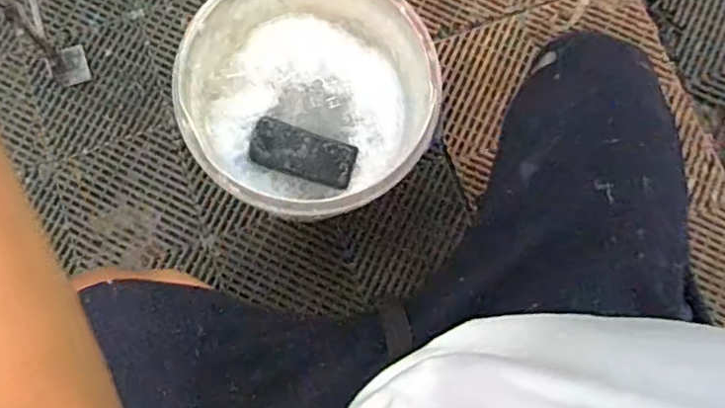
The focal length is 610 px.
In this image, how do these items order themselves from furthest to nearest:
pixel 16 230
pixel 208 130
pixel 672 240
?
pixel 208 130 > pixel 672 240 > pixel 16 230

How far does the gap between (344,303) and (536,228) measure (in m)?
0.392

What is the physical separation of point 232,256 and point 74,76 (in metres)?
0.392

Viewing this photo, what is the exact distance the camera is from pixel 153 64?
37.87 inches

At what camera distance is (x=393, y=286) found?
94.5cm

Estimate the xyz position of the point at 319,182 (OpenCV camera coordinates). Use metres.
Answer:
(-0.059, -0.030, 0.802)

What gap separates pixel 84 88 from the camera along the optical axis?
36.86 inches

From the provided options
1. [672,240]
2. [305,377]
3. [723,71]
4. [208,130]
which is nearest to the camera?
[672,240]

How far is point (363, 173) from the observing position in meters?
0.811

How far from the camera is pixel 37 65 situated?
3.045ft

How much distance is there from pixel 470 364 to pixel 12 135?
80.0 cm

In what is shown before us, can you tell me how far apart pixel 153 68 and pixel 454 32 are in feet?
1.668

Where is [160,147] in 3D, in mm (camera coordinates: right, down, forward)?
(-327, -91, 946)

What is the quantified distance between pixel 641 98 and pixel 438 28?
0.454 meters

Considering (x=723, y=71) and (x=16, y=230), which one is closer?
(x=16, y=230)

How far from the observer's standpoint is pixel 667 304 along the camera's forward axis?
58.2cm

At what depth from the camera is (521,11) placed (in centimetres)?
103.8

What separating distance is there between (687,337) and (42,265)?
0.379 meters

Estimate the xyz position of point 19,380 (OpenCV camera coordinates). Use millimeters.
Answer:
(-173, 89, 298)

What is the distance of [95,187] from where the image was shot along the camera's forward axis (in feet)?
3.035

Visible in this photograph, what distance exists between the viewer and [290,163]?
2.586 ft

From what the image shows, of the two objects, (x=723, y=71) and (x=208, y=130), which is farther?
(x=723, y=71)

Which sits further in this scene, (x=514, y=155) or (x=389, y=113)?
(x=389, y=113)
